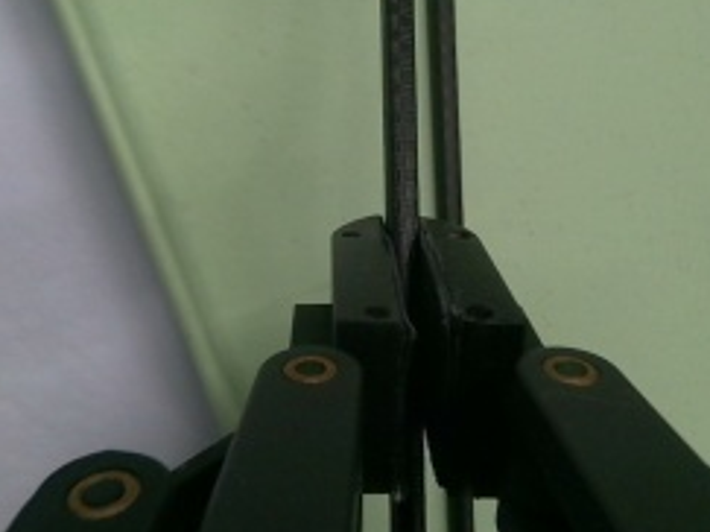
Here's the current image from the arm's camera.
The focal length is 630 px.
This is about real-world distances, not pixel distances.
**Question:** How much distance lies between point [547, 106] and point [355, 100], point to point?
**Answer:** 52 mm.

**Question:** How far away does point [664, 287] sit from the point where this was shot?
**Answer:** 163 mm.

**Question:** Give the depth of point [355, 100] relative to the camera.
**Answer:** 131 mm.

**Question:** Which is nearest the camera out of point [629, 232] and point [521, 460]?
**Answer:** Point [521, 460].

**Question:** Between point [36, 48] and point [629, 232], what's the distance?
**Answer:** 139 mm.

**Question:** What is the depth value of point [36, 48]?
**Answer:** 113 mm.

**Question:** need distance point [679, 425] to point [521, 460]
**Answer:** 106 mm.

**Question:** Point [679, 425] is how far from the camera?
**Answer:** 159 mm.

